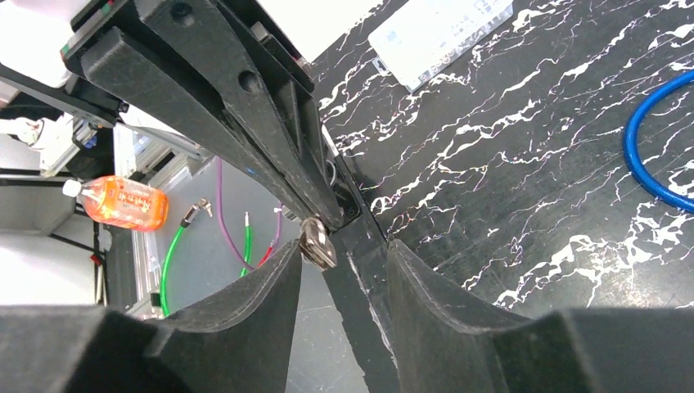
Which one is more in the foreground, pixel x=122, y=257 or the small metal key @ x=317, y=244?
Answer: small metal key @ x=317, y=244
How far does pixel x=61, y=299 lie from the point of view of this shot in inches? Round it. Number only.
Answer: 83
From the camera, how far is pixel x=648, y=163 in inches? Round it. Number only.
Answer: 16
For this image, determine the depth of pixel x=461, y=133. (in inches) Round it. Number only.
Answer: 21
Checking: how far is pixel x=323, y=57 from my camera right now in inches? Round it. Number only.
Answer: 29
Tell me the distance from the camera to pixel x=148, y=71. (in inches) Round it. Number only.
Answer: 5
Please tell me the depth of pixel x=414, y=354 as seen from the camera. (in inches) Round it. Number only.
Answer: 4
